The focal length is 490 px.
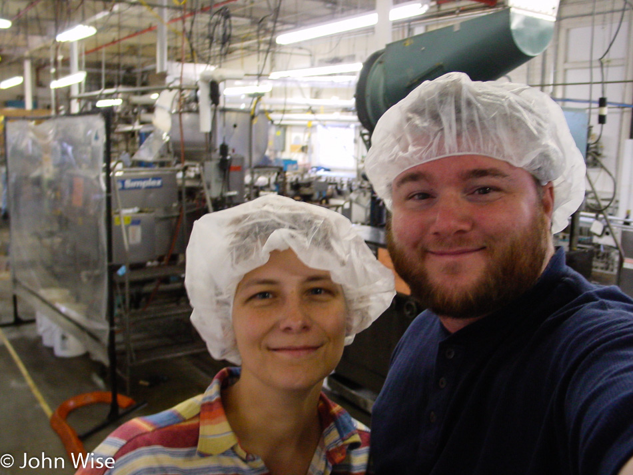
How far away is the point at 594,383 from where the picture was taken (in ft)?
2.19

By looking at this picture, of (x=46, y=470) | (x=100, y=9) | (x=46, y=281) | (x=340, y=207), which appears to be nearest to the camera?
(x=46, y=470)

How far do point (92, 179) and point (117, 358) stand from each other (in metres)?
1.63

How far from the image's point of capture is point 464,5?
533cm

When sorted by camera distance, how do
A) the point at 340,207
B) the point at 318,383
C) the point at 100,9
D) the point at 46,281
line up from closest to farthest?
the point at 318,383 → the point at 46,281 → the point at 340,207 → the point at 100,9

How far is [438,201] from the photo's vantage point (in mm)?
913

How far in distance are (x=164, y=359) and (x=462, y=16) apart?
15.1ft

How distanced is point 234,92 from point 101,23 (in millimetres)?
3073

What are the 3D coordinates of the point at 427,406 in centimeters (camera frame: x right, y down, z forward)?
(22, 34, 97)

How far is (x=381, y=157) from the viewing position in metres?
1.06

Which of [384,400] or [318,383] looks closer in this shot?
[318,383]

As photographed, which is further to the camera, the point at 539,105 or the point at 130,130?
the point at 130,130

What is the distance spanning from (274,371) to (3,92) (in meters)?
16.4

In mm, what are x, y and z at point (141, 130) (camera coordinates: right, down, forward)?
(-2179, -1332, 6047)

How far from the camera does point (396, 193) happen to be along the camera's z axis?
1015mm

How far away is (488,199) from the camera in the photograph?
888 mm

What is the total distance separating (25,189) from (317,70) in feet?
11.4

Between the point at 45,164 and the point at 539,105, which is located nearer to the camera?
the point at 539,105

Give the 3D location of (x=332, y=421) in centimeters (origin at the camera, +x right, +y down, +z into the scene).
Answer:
(3, 39, 103)

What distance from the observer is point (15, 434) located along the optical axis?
2.96m

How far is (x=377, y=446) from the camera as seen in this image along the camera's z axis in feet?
3.55

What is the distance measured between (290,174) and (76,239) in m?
5.76

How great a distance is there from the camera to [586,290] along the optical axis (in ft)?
2.76
